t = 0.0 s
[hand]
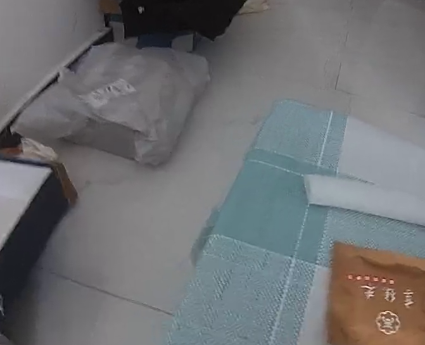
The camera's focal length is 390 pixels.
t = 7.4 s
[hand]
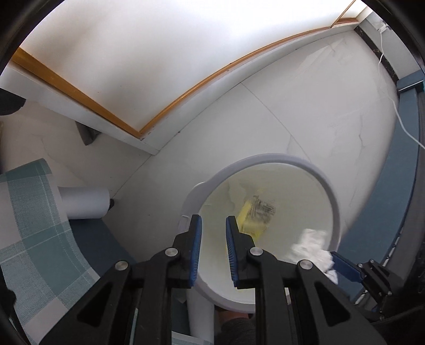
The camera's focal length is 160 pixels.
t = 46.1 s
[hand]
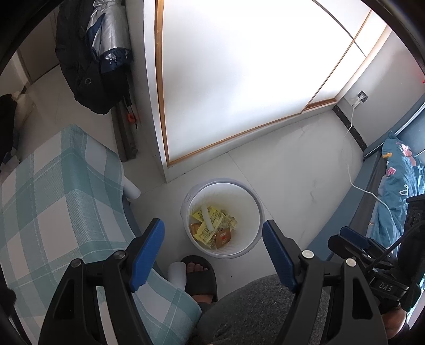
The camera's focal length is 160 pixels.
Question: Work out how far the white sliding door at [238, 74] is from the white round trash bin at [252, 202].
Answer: 12.2 inches

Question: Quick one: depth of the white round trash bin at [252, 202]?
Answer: 16.0 inches

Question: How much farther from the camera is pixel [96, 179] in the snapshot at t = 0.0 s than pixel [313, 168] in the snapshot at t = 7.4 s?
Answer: 25.5 inches

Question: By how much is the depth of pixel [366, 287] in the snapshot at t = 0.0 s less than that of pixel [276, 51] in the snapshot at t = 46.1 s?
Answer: 3.5 inches

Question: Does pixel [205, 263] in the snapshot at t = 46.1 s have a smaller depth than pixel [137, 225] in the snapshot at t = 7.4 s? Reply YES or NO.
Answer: NO

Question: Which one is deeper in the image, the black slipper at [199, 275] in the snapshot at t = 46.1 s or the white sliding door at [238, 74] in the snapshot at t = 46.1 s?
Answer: the black slipper

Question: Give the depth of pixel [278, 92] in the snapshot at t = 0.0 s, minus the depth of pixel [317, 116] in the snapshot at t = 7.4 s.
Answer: 26.6 inches

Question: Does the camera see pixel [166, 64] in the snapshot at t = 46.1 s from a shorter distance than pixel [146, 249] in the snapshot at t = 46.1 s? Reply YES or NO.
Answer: NO

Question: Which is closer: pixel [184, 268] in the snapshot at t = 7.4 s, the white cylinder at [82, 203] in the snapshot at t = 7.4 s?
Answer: pixel [184, 268] in the snapshot at t = 7.4 s

